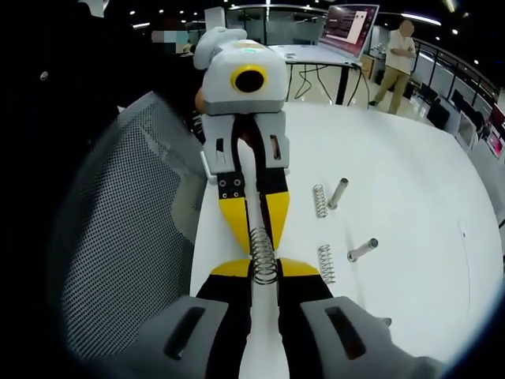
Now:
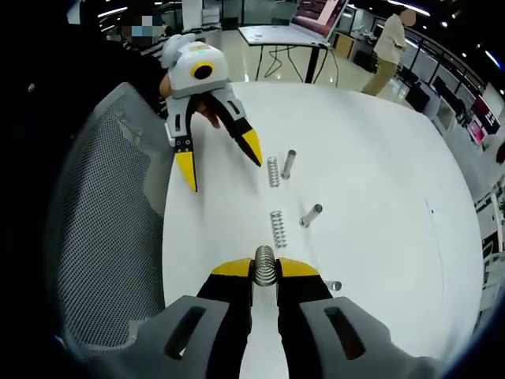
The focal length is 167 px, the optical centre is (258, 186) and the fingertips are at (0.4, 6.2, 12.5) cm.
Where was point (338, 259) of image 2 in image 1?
[385, 294]
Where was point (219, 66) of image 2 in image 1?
[275, 75]
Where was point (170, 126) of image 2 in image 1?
[208, 156]
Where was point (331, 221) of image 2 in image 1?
[378, 254]
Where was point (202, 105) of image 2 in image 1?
[245, 134]
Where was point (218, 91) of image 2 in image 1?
[267, 117]
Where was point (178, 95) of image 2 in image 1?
[216, 111]
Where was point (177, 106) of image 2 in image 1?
[217, 128]
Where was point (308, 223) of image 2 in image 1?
[356, 257]
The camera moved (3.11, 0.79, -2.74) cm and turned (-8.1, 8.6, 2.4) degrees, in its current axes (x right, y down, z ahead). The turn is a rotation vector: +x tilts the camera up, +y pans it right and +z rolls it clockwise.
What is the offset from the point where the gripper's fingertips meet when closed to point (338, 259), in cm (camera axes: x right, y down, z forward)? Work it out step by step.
Same point in image 1: (385, 294)
Lens distortion: too large to triangulate
Estimated depth ≈ 21.1 cm
Right of the camera ≈ 12.0 cm
Down from the camera ≈ 10.8 cm
Offset = (right, down, depth) - fingertips = (12.0, 10.8, 21.1) - (0.4, 6.2, 12.5) = (11.6, 4.6, 8.6) cm
Between the fingers? no
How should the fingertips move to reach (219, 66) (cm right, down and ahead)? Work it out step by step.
Same point in image 1: (275, 75)
Lens distortion: too large to triangulate
Estimated depth ≈ 15.6 cm
Right of the camera ≈ -4.5 cm
Down from the camera ≈ -14.1 cm
Offset = (right, down, depth) - fingertips = (-4.5, -14.1, 15.6) - (0.4, 6.2, 12.5) = (-4.9, -20.3, 3.1) cm
Between the fingers? no
